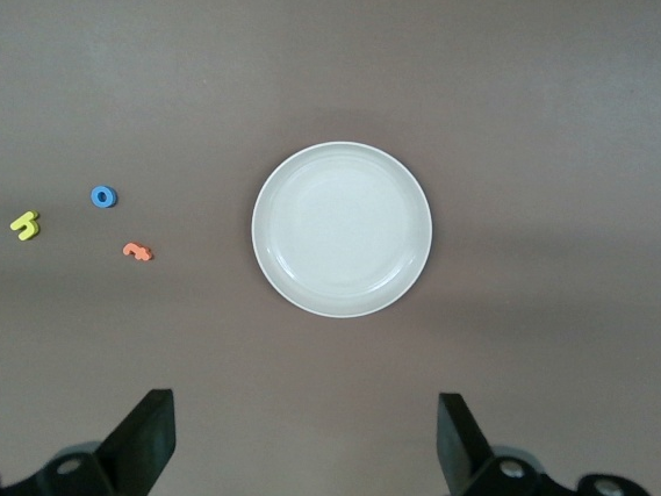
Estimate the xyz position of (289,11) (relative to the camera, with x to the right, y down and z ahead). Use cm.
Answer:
(-4.2, -24.9, 46.5)

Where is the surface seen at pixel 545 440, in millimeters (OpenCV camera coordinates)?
(276, 247, 571)

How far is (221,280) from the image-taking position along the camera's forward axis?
54.2 cm

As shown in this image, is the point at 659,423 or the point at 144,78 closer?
the point at 144,78

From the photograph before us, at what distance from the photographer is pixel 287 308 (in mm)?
546

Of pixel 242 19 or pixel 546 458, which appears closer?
pixel 242 19

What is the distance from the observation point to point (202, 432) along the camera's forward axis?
595 millimetres

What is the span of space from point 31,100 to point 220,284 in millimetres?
292

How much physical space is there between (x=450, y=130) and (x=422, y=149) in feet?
0.118

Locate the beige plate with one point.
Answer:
(342,229)

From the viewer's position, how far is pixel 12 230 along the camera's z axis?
539 millimetres

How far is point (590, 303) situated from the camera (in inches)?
20.67

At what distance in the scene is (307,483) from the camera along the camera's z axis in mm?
605

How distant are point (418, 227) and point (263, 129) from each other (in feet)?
0.666

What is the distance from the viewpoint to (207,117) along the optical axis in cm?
49.6

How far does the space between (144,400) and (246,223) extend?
391 millimetres

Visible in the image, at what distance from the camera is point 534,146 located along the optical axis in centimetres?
48.6

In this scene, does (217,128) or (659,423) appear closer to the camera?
(217,128)
